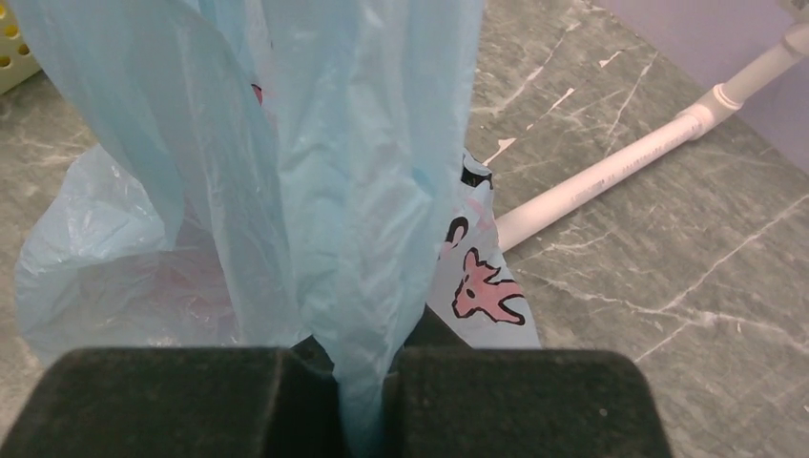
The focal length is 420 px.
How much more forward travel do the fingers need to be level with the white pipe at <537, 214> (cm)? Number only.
13.9
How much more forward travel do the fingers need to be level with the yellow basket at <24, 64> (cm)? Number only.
19.5
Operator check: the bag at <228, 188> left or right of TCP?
left
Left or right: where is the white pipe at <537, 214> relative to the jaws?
right
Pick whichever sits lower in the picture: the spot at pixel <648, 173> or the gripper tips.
the gripper tips
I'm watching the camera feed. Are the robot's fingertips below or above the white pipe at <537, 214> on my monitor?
below
